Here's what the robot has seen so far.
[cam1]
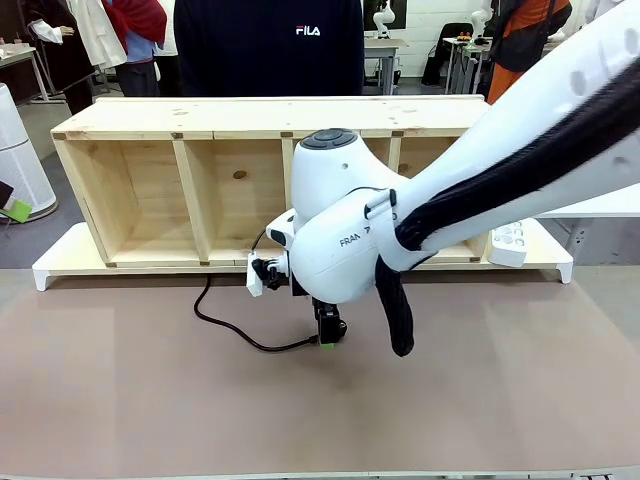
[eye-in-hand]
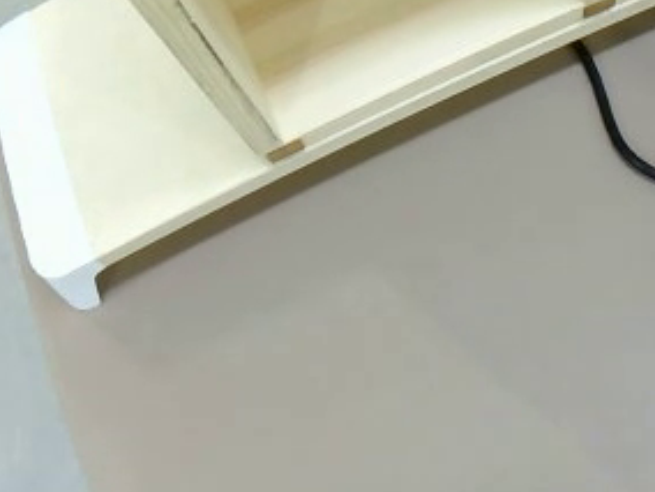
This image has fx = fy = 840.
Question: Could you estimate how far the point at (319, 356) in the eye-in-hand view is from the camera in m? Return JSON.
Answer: {"value_m": 0.484}

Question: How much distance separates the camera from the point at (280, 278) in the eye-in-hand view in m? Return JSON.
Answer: {"value_m": 0.502}

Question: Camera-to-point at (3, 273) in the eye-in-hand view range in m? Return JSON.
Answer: {"value_m": 1.503}

